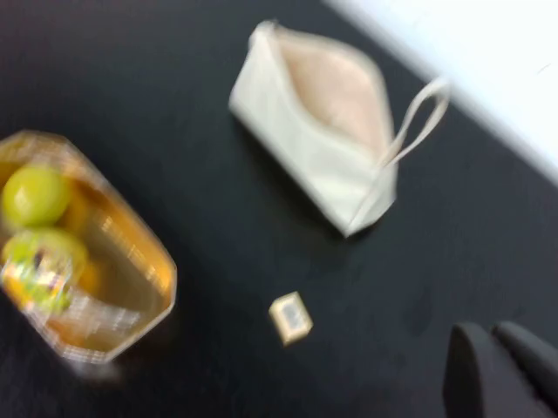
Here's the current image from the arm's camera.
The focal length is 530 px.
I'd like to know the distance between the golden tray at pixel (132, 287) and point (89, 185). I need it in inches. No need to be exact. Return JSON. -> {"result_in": 4}
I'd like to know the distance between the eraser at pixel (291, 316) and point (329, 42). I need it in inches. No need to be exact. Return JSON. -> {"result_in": 14}
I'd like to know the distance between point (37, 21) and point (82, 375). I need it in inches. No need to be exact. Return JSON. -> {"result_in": 15}
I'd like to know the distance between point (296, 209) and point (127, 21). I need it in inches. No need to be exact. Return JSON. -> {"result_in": 12}
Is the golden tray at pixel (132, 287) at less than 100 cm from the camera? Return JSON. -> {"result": true}
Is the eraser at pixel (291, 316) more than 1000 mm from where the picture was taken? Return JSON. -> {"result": false}
